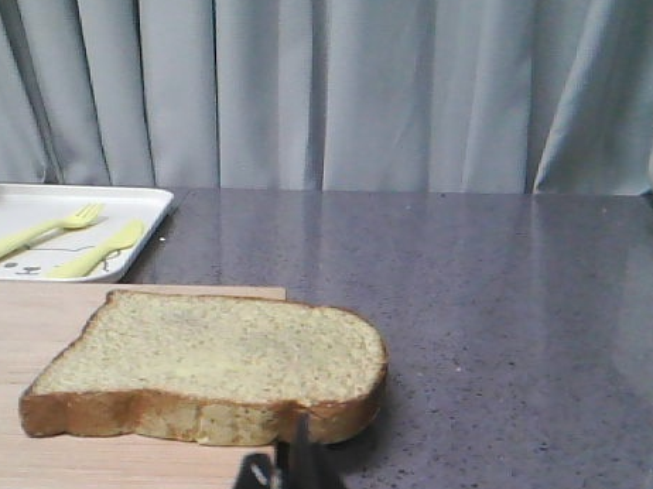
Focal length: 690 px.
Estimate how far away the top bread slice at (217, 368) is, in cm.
29.2
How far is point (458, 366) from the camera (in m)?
0.372
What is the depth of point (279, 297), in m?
0.416
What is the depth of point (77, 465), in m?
0.259
